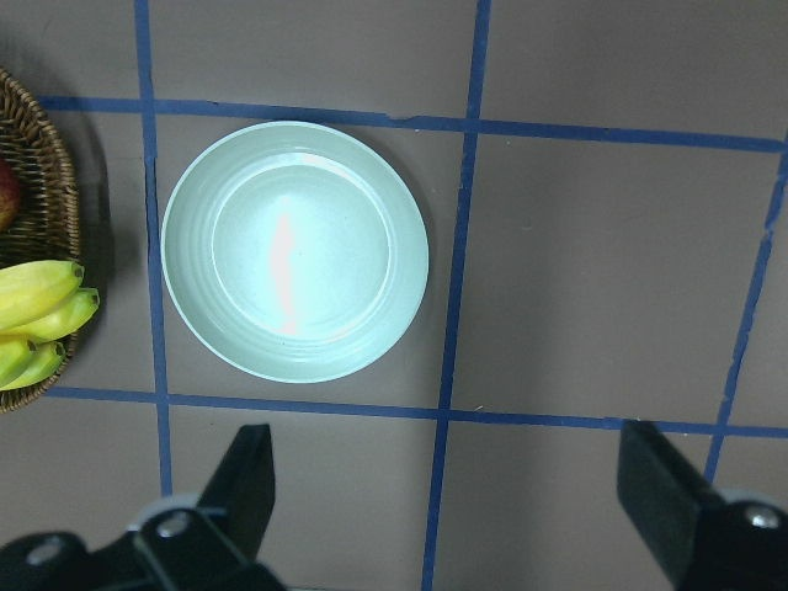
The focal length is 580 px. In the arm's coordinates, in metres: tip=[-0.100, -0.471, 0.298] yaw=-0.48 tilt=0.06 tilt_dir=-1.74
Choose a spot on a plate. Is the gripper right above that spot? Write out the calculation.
Plate: pixel (297, 259)
Spot straight below the gripper: (420, 249)
Gap right in the image ~ -0.095 m
Gap up in the image ~ -0.006 m
Image right, in the arm's axes = (cos(yaw), sin(yaw)) = (cos(-0.48), sin(-0.48)) = (0.887, -0.462)
Image up, in the arm's axes = (-sin(yaw), cos(yaw)) = (0.462, 0.887)
Move = gap right * image right + gap up * image up = -0.095 * (0.887, -0.462) + (-0.006) * (0.462, 0.887) = (-0.087, 0.039) m
New position = tip + move = (-0.100, -0.471) + (-0.087, 0.039) = (-0.187, -0.432) m
Distance to move = sqrt((-0.087)**2 + 0.039**2) = 0.095 m
Lined up (within 0.02 m)? 0.095 >= 0.02, so no
